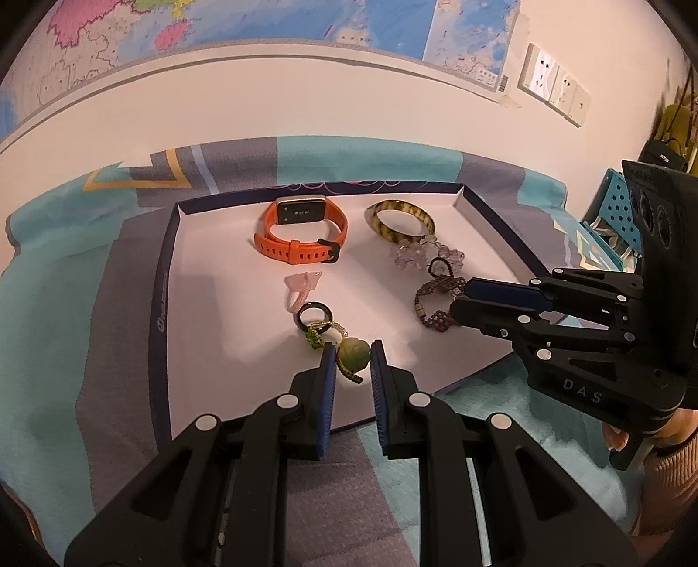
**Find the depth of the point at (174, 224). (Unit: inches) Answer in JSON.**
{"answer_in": 6.6}

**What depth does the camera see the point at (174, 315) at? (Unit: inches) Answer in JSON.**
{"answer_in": 5.4}

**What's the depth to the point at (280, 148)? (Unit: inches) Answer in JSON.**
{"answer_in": 9.9}

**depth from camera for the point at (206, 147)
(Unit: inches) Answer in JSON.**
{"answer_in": 8.9}

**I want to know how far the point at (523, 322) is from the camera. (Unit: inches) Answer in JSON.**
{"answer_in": 4.5}

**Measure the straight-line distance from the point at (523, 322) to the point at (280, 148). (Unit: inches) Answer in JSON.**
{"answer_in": 10.5}

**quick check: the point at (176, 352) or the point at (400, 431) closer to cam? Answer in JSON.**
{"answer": "point at (400, 431)"}

